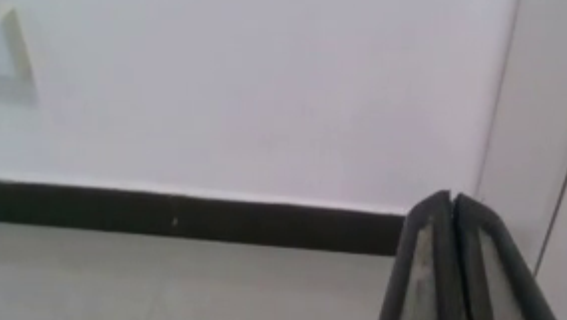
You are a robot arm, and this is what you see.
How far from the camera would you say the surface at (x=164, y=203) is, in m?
Around 0.917 m.
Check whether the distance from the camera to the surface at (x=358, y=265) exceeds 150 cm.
No.
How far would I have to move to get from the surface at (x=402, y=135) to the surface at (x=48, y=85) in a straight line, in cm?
Around 43.5 cm.
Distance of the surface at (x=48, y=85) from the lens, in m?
Around 0.862 m.
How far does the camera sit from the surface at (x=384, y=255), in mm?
Around 911 mm.
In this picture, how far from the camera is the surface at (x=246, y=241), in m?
Around 0.935 m.
